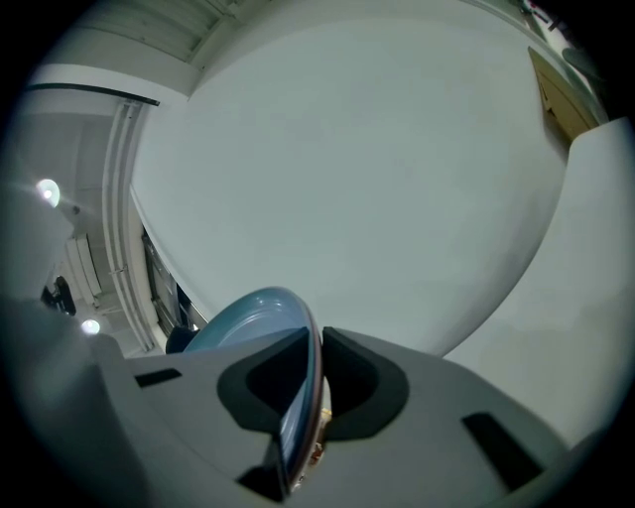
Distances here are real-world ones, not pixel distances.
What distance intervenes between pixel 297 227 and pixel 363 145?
28.6 centimetres

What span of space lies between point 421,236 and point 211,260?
0.803 m

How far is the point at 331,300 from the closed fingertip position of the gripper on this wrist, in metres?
0.346

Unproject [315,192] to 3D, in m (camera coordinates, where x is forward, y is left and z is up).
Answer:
(0.390, 0.019, 0.170)

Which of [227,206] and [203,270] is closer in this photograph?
[227,206]

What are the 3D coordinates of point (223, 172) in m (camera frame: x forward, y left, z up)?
(0.483, 0.386, 0.327)

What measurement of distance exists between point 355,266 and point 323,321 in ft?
0.714

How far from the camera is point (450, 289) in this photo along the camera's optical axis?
316 mm

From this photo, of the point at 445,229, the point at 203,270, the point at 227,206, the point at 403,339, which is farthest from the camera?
the point at 203,270

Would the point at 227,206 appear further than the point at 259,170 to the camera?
Yes

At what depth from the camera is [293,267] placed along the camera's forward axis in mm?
462

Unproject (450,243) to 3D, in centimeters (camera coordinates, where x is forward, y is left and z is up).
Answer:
(30.0, -31.5, 2.9)

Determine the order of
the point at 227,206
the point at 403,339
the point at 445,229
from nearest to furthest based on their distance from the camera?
1. the point at 445,229
2. the point at 403,339
3. the point at 227,206

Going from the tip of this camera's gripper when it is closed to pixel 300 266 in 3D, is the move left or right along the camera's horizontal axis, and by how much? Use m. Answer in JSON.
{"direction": "left", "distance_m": 0.060}

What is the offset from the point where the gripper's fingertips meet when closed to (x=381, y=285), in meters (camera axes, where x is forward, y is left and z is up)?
(0.275, -0.166, -0.027)

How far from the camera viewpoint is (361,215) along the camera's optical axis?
36.4 centimetres

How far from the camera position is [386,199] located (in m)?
0.336

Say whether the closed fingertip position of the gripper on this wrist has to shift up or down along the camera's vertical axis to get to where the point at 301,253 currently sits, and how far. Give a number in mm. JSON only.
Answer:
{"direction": "up", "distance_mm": 58}

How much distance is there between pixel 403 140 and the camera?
289 millimetres

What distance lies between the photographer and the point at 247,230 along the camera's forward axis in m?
0.494

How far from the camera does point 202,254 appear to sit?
2.044 ft

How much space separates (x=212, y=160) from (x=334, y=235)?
62.2 cm

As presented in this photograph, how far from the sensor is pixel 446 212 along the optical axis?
0.954 ft

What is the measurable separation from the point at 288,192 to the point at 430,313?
528mm

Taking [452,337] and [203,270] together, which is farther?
[203,270]

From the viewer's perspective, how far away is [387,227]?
349mm

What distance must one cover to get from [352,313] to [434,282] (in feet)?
0.792
